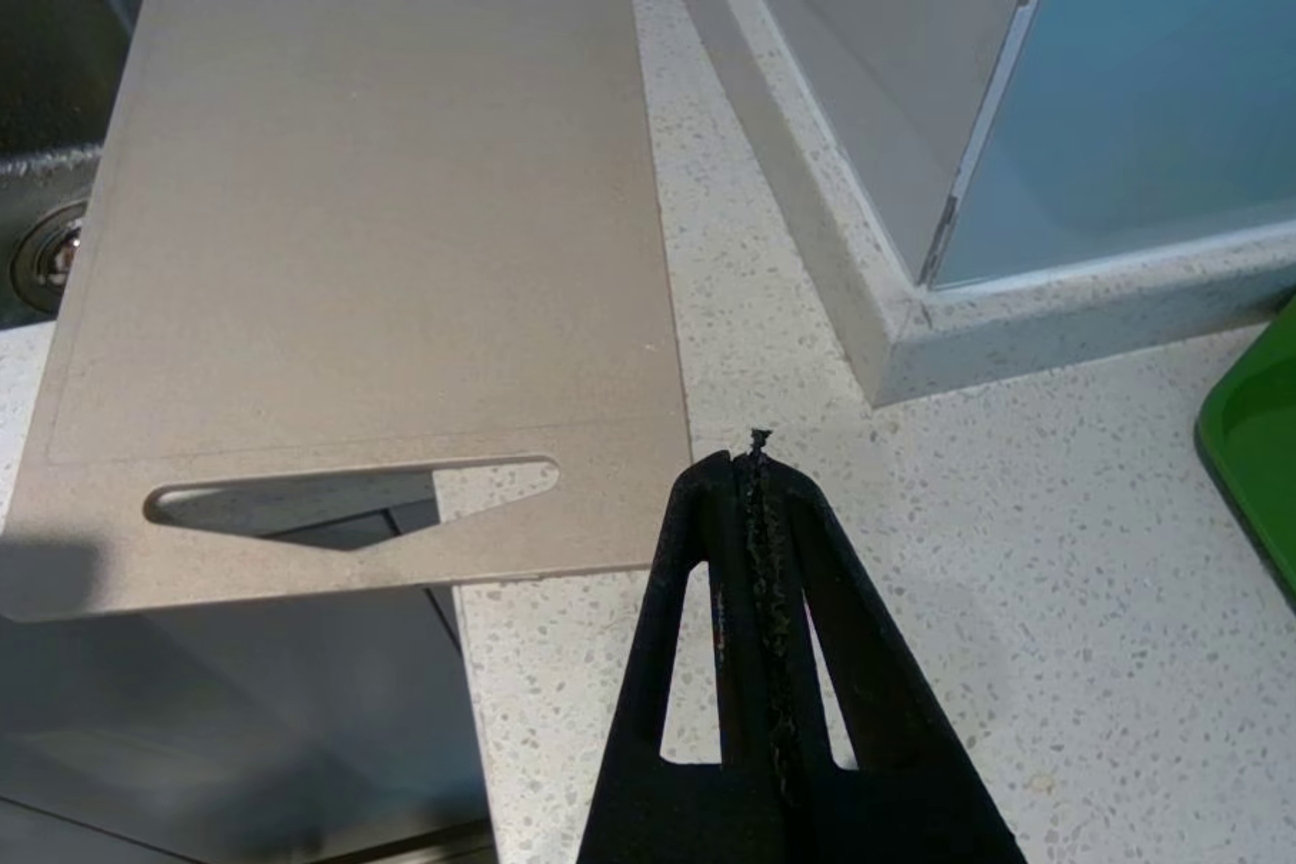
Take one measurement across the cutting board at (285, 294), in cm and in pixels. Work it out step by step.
Real size ≈ 24.7 cm
Endpoints: (62, 314), (664, 262)
Size in pixels = √((664 - 62)² + (314 - 262)²) = 604 px
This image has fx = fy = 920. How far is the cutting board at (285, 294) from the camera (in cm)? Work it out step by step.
Distance from the camera = focal length × real size / size in pixels = 920 × 24.7 / 604 = 37.6 cm
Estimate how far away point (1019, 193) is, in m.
0.290
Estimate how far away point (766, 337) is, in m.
0.369
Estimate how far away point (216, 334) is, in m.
0.367
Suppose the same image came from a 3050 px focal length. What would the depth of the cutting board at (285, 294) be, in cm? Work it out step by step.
Distance from the camera = focal length × real size / size in pixels = 3050 × 24.7 / 604 = 124.7 cm
